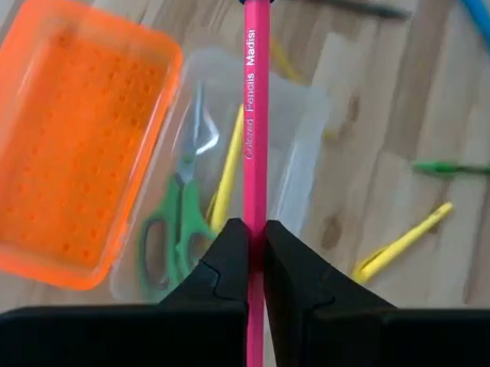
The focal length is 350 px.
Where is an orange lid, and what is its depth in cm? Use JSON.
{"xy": [51, 143], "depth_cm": 29.2}
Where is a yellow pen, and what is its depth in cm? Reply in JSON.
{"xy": [374, 262], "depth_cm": 32.8}
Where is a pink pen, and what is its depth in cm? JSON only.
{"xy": [255, 69], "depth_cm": 9.3}
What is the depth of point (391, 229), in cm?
34.6
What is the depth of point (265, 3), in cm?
9.2
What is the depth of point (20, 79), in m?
0.289
